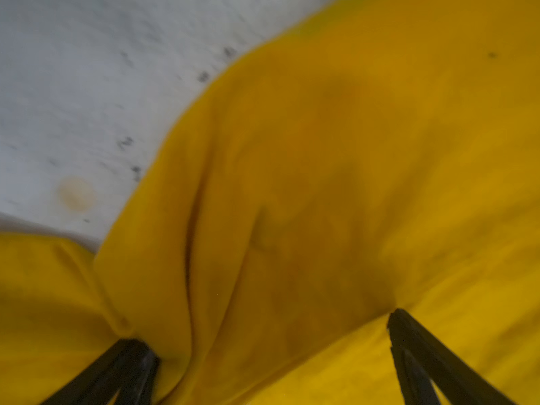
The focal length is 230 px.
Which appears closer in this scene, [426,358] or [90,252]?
[426,358]

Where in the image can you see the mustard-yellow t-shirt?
(349,176)

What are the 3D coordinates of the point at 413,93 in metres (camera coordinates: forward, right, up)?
(0.075, 0.050, 0.035)

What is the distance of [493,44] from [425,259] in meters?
0.077

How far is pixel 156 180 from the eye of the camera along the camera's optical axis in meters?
0.085

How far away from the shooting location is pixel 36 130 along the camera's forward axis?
0.081m

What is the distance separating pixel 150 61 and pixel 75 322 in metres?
0.096

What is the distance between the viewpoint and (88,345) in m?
0.092

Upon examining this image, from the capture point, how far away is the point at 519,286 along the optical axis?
0.322ft

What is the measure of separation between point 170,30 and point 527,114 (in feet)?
0.419

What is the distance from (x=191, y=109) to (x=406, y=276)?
0.355 feet

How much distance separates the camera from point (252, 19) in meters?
0.077

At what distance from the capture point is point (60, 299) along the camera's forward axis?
92mm

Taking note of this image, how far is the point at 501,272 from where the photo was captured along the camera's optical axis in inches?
3.77

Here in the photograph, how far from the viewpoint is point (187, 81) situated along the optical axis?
8.0 cm

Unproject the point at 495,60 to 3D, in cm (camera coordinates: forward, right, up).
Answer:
(7.3, 7.7, 4.5)

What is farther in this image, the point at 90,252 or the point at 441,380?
the point at 90,252
